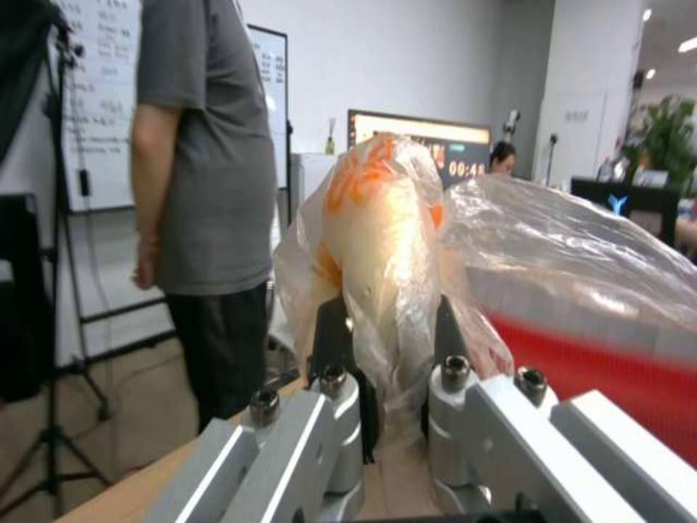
Quick one: the spot at pixel column 347, row 86 or the spot at pixel column 274, row 61, which is farther out from the camera?
spot at pixel column 347, row 86
How far away does the spot at pixel column 168, row 256 sit from the point where this was shot, in meters? Leave out the unit.
0.88
How far is the spot at pixel column 210, row 189 from where the picture was taken, in meters? Leave out the unit.
0.86
Which is at less depth: the spot at pixel column 629, row 197 or the spot at pixel column 149, row 252?
spot at pixel column 149, row 252
How far from the camera would you say the spot at pixel column 283, row 25 is, in meters? Leave out the unit.
2.68
